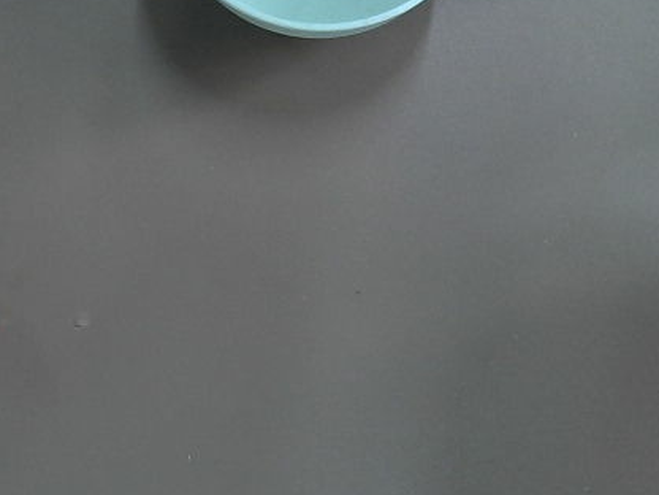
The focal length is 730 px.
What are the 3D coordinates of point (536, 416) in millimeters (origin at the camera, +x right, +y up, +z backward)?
(90, -73, -335)

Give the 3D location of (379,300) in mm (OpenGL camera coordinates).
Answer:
(22, -24, -332)

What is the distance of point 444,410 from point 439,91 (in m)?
0.143

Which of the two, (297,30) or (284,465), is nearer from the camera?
(297,30)

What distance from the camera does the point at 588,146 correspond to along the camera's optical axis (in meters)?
0.341

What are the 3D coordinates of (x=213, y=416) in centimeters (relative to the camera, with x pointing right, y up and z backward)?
(-5.2, -7.4, -32.6)

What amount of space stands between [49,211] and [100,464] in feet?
0.376

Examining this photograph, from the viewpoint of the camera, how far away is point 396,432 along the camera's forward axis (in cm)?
33.1

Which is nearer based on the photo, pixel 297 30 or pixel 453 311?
pixel 297 30

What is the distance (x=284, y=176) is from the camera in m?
0.332

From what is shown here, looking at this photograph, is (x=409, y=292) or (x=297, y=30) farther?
(x=409, y=292)

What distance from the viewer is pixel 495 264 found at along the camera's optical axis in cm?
33.6

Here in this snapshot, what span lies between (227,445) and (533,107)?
0.672ft

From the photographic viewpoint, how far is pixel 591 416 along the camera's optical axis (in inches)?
13.25

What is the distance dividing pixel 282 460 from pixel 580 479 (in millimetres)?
130

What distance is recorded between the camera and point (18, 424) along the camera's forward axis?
1.050ft

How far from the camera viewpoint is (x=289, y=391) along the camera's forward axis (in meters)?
0.328

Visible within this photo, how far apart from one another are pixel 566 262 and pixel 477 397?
7.2 centimetres

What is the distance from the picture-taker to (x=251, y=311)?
32.8 cm

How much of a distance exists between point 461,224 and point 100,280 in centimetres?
16.5

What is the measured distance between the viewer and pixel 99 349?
0.324m
